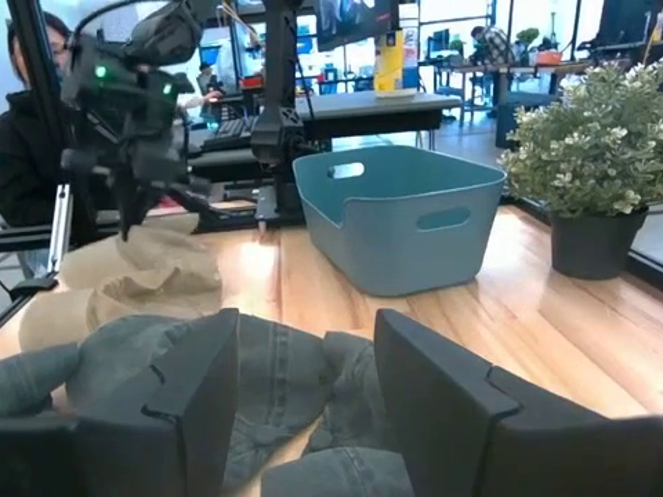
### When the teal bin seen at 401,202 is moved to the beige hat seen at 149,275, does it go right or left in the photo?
left

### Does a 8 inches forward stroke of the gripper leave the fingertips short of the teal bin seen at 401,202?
yes

